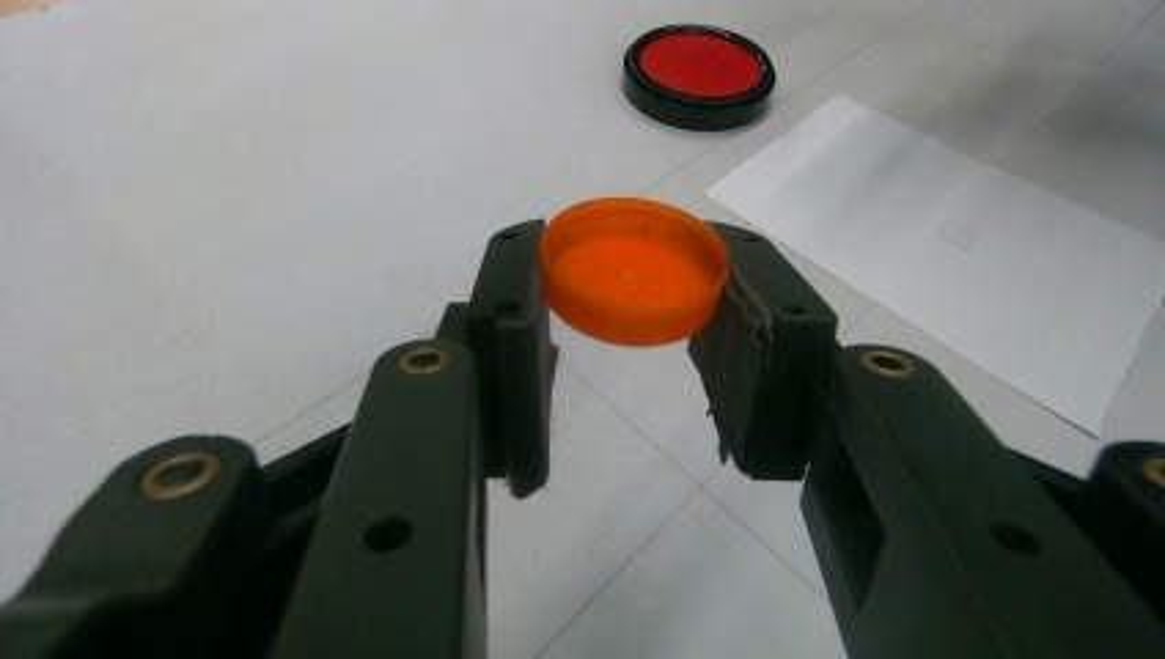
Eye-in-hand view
Ignore everything else; how wide is the orange cap? A rough figure will do.

3 cm

